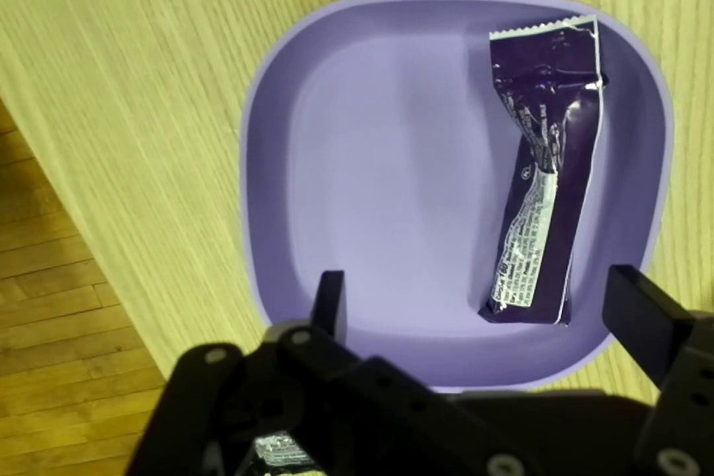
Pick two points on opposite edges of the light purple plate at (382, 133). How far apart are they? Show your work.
Real size ≈ 18.3 cm
Edges: (243, 195), (664, 195)
Apparent size = 664 - 243 = 421 px
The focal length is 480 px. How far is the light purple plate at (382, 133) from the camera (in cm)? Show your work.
Depth = focal length × real size / apparent size = 480 × 18.3 / 421 = 20.9 cm
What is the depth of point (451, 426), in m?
0.08
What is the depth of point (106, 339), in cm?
115.3
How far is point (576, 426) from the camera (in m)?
0.09
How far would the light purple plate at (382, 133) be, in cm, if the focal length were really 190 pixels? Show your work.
Depth = focal length × real size / apparent size = 190 × 18.3 / 421 = 8.3 cm
